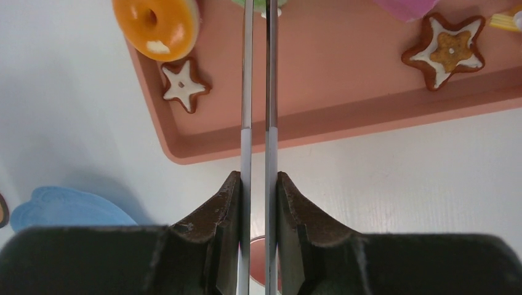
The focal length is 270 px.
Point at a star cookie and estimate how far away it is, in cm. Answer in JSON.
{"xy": [444, 55], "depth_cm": 17.7}
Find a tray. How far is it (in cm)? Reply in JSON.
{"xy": [352, 93], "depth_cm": 21.5}
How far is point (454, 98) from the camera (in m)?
0.194
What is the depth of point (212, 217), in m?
0.085
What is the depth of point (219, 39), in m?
0.227
